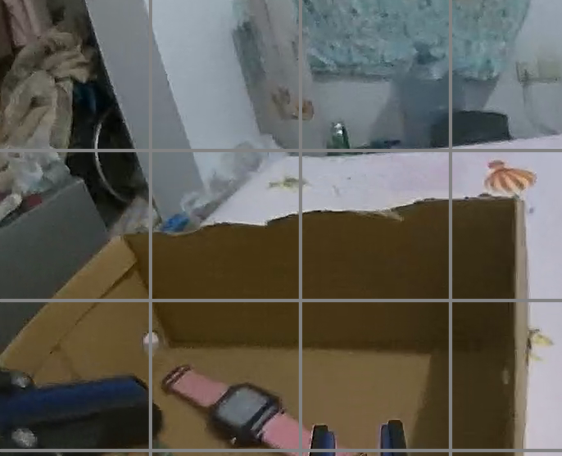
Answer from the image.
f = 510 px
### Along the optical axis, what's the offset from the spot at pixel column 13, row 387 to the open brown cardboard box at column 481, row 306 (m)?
About 0.13 m

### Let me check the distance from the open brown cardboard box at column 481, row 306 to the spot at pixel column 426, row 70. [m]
About 1.67 m

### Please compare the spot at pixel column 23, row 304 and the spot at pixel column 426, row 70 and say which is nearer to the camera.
The spot at pixel column 23, row 304

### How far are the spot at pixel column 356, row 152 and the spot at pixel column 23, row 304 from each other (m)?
About 1.39 m

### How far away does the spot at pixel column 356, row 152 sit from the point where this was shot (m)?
About 2.06 m

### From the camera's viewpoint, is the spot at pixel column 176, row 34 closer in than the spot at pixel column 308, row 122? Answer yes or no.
Yes

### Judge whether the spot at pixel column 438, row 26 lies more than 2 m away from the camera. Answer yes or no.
No

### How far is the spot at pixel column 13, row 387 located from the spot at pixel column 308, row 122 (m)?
About 1.89 m

